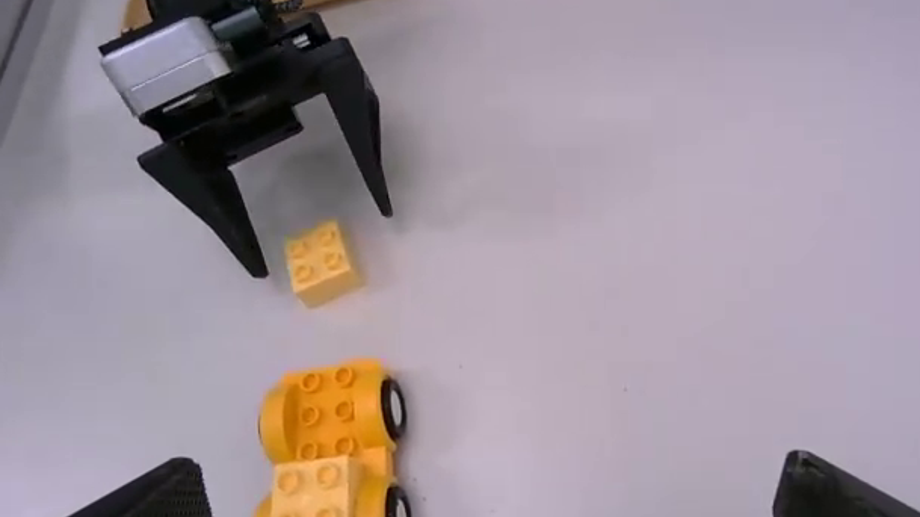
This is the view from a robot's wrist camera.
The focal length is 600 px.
**Please determine the vector pointing from the gripper's fingertips to the black-rimmed wheel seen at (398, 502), with components in inches along the camera axes (x right, y down, z forward).**
-1.4, 2.4, 5.8

